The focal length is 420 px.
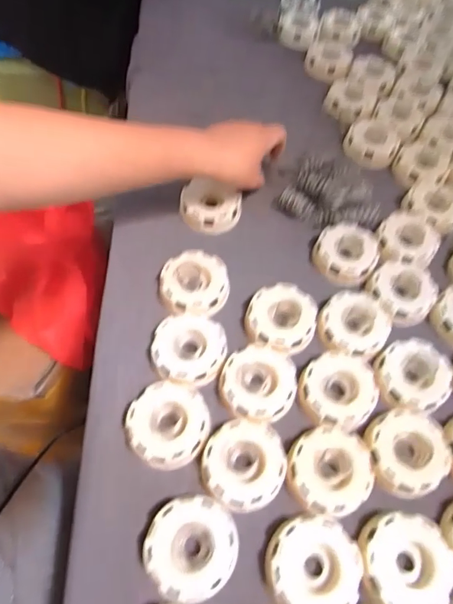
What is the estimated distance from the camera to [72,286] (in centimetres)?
68.1

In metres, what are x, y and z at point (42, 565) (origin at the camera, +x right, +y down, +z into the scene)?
(-0.164, 0.236, 0.377)

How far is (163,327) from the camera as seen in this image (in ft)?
1.25

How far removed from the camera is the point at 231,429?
33.9cm

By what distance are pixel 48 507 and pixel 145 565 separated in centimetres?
17.7

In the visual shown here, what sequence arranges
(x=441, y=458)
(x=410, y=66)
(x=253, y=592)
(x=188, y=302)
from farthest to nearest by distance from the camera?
(x=410, y=66)
(x=188, y=302)
(x=441, y=458)
(x=253, y=592)

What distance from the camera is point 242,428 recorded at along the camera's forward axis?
0.34m

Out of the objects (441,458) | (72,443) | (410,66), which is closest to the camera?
(441,458)

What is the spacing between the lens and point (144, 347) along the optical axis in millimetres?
392

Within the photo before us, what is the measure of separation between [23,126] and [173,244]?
188mm

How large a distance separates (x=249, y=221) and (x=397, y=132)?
23.8 cm

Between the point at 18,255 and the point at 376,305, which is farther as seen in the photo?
the point at 18,255

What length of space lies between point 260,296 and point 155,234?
14.3 cm

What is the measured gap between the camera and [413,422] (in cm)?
34.6

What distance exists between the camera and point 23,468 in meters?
0.43

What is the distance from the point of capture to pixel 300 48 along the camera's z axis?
662 millimetres

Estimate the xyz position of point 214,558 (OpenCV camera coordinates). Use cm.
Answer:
(-0.9, 18.1, 29.5)

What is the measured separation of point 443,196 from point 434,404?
0.26 metres

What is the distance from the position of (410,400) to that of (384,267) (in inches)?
5.50

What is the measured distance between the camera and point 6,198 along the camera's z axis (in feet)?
1.04

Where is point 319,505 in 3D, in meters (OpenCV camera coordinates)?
(0.072, 0.156, 0.318)

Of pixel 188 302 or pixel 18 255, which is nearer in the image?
pixel 188 302

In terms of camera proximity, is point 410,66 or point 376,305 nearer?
point 376,305
